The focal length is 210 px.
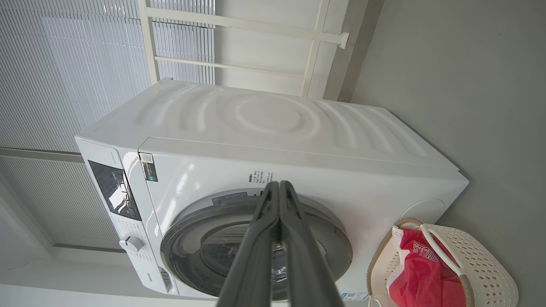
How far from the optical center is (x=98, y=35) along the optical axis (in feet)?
3.579

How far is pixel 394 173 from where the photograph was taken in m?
0.421

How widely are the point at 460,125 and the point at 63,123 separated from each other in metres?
2.029

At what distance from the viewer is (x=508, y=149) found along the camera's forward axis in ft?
1.232

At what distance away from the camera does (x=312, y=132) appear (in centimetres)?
52.5

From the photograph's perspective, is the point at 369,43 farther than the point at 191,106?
Yes

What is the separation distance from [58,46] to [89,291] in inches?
75.95

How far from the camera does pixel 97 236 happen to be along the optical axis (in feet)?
6.267

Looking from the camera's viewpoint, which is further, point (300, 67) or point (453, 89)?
point (300, 67)

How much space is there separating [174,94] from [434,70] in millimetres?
748

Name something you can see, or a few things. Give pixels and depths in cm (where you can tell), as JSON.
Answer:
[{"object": "door", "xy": [225, 245]}, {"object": "basket", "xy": [478, 260], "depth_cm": 34.7}]

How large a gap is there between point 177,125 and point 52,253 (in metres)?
2.626

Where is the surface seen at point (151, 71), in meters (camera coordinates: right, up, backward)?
(-0.648, 0.437, -1.108)

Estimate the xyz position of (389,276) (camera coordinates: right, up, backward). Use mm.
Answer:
(313, -333, -551)

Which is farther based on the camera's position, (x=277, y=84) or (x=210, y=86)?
(x=277, y=84)

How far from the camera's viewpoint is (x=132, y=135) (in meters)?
0.416

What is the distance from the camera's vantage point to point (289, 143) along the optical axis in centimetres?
46.6

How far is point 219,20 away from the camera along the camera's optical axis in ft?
3.299
